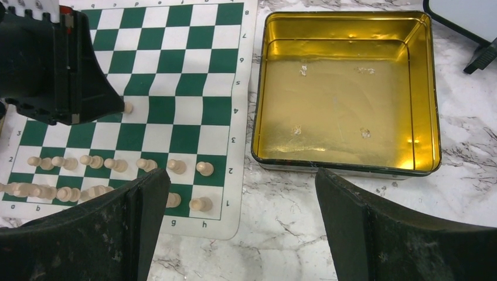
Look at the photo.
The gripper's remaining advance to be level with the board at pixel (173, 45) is 24.9 centimeters.
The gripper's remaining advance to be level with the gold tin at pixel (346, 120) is 12.5 centimeters.
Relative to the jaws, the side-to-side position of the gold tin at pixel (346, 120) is 11.6 centimeters to the right.
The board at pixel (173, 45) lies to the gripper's left.
